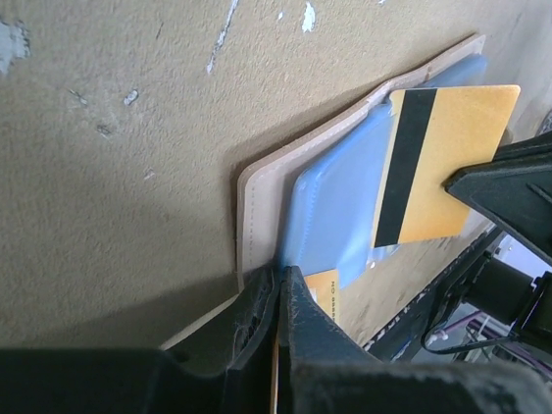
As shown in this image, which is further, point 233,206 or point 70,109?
point 233,206

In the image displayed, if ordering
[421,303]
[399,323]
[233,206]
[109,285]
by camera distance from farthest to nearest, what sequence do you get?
[421,303] > [399,323] > [233,206] > [109,285]

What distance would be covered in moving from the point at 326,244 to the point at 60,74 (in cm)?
11.2

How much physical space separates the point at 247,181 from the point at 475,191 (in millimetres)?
118

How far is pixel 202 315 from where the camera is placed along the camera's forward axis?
141 mm

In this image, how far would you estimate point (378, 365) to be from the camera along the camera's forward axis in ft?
0.10

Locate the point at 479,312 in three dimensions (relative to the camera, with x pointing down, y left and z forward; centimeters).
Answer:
(12.7, -24.5, 49.1)

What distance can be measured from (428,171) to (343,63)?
73 millimetres

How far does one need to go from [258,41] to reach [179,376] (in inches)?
3.35

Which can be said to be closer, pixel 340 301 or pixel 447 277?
pixel 340 301

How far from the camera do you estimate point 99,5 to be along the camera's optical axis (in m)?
0.07

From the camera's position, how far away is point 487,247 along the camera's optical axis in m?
0.49

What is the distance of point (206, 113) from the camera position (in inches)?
4.00

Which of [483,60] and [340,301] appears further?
[340,301]

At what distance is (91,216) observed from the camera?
93 mm

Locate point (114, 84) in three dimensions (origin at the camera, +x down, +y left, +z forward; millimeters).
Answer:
(-23, 31, 82)

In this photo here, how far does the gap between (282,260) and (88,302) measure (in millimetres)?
64

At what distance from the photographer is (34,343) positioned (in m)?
0.10

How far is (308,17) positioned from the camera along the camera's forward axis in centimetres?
11.1

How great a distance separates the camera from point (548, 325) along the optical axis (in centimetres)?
40.0

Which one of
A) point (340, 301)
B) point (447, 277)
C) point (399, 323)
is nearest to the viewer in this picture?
point (340, 301)

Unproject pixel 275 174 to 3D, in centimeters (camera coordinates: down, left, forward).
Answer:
(-1.0, 0.0, 12.4)

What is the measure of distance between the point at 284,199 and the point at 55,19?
0.08 m
